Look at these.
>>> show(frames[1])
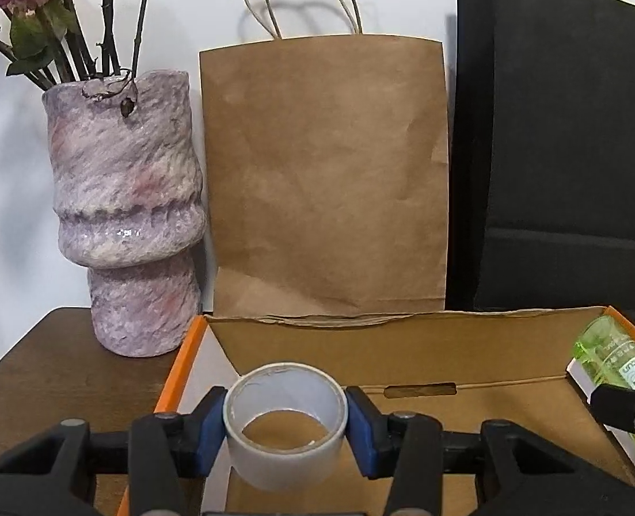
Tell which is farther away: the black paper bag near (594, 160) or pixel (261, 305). Pixel (261, 305)
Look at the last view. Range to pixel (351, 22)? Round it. 35 cm
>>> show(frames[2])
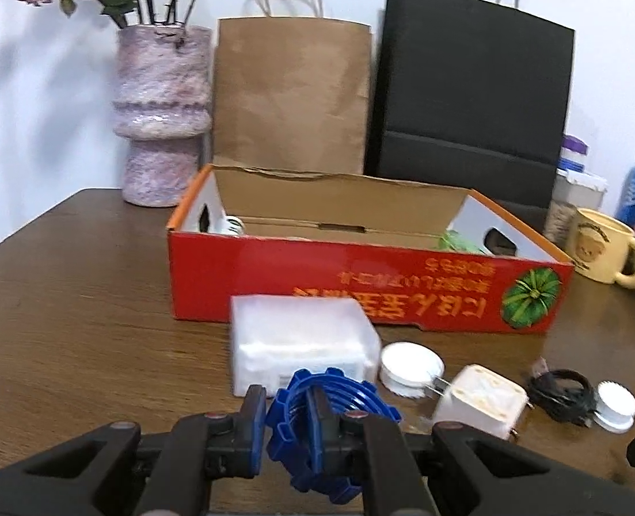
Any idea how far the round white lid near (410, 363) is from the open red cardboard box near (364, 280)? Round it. 7 cm
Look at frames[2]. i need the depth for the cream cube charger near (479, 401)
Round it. 21 cm
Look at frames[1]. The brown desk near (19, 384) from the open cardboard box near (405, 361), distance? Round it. 33 cm
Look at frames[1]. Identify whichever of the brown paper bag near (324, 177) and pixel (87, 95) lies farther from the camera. The brown paper bag near (324, 177)
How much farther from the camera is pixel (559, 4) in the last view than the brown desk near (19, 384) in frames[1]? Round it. 23 cm
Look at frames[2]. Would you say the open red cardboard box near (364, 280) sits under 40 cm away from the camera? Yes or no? Yes
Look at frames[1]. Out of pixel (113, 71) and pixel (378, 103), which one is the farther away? Pixel (378, 103)
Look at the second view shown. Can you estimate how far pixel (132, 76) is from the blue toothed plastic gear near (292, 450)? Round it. 49 cm
